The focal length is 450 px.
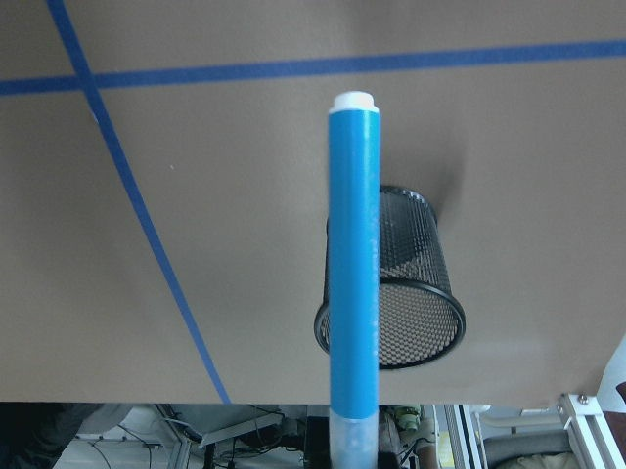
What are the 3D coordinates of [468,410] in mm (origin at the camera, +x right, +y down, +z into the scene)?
(391, 451, 1140)

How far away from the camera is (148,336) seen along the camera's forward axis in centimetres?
46.0

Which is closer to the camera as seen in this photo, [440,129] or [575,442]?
[440,129]

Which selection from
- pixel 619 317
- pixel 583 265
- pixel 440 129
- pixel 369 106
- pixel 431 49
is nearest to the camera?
pixel 369 106

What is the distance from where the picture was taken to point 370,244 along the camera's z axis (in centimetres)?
10.6

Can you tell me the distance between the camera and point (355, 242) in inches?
4.13

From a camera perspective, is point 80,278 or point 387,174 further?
point 80,278

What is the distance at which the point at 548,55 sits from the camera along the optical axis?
25.4cm

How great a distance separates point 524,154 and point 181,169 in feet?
0.769

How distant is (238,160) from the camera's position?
1.028 feet

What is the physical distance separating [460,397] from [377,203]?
46.4cm

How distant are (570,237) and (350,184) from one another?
30.3 cm

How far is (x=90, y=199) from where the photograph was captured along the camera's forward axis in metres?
0.345

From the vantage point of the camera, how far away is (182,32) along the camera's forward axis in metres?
0.258

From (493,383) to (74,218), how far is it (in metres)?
0.436

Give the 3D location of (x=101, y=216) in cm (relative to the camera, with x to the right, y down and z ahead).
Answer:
(-16.7, -1.3, 35.6)

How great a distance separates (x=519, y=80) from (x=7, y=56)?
30.8 centimetres

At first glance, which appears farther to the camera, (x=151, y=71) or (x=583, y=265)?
(x=583, y=265)

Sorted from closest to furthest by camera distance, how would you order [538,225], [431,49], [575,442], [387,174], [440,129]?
[431,49]
[440,129]
[387,174]
[538,225]
[575,442]

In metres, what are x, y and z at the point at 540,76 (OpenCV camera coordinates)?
(0.132, -0.091, 0.262)

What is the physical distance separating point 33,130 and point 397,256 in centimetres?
25.8

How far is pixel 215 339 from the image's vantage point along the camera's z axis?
45.7 cm

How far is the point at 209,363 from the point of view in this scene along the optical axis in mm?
489
